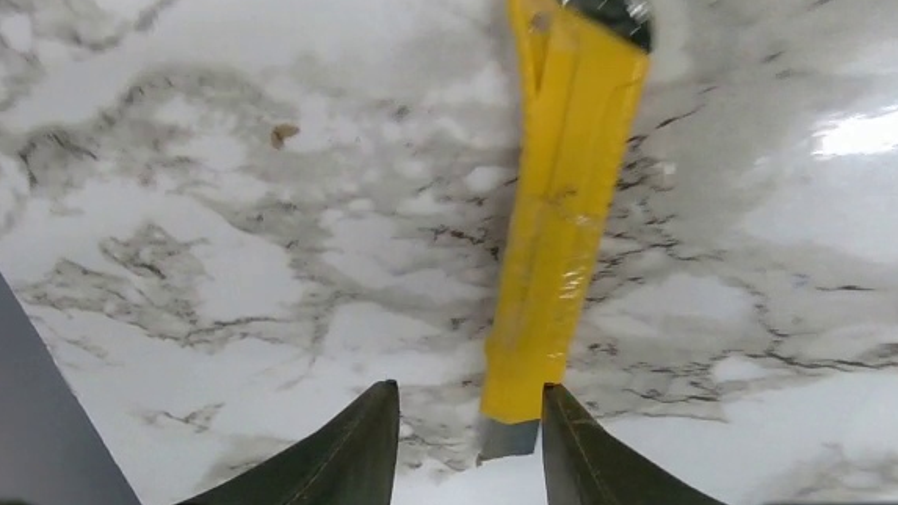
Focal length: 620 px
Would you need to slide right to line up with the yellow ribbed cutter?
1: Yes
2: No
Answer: 1
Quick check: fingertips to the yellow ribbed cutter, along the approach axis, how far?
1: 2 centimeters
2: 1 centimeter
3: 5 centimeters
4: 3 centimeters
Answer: 3
